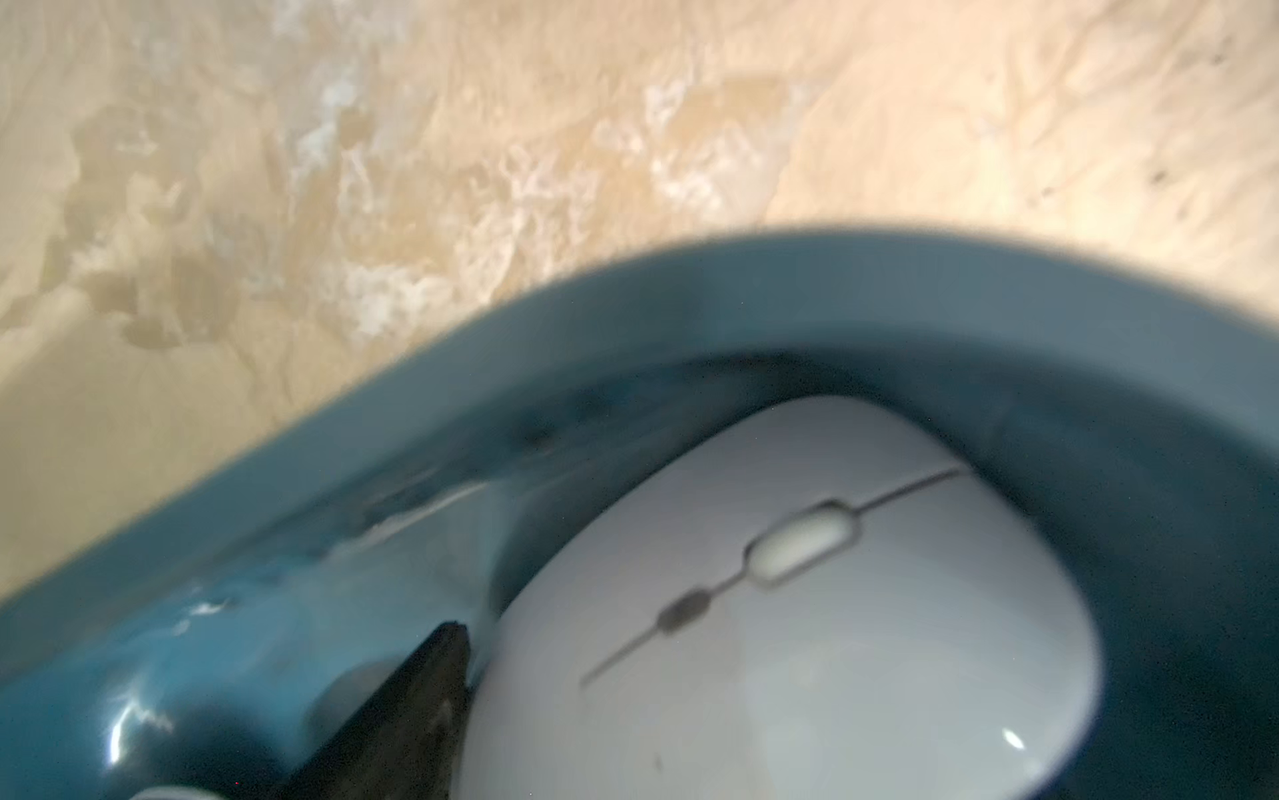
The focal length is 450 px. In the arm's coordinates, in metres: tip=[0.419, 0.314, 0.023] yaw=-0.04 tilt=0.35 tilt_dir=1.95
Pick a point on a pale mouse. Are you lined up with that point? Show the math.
Pale mouse: pixel (797, 624)
Spot straight below the gripper: (640, 624)
Error right in the image ~ 0.026 m
Error up in the image ~ 0.027 m
Image right, in the arm's axes = (cos(yaw), sin(yaw)) = (cos(-0.04), sin(-0.04)) = (0.999, -0.040)
Image up, in the arm's axes = (-sin(yaw), cos(yaw)) = (0.040, 0.999)
Move = error right * image right + error up * image up = 0.026 * (0.999, -0.040) + 0.027 * (0.040, 0.999) = (0.027, 0.026) m
Target = tip + move = (0.419, 0.314) + (0.027, 0.026) = (0.446, 0.340) m
Distance to move = sqrt(0.027**2 + 0.026**2) = 0.037 m
Lined up (within 0.02 m)? 0.037 >= 0.02, so no
